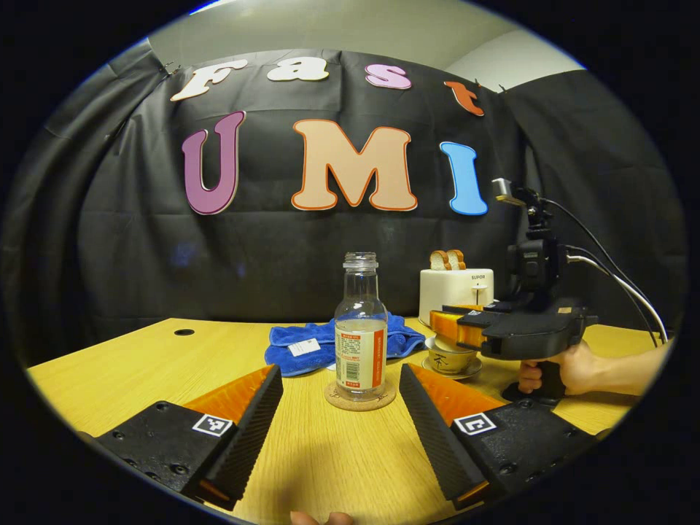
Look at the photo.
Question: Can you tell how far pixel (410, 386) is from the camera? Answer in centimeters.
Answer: The estimated depth of pixel (410, 386) from the camera is 12.1 centimeters.

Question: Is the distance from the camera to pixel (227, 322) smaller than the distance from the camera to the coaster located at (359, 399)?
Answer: no

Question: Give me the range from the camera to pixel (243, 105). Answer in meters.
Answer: Pixel (243, 105) is at a depth of 0.548 meters.

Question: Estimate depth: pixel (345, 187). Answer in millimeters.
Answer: In camera coordinates, pixel (345, 187) has a depth of 604 millimeters.

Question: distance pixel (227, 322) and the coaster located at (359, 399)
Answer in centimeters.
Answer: Between pixel (227, 322) and the coaster located at (359, 399), the distance is 53.0 centimeters.

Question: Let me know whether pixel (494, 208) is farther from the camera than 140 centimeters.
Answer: no

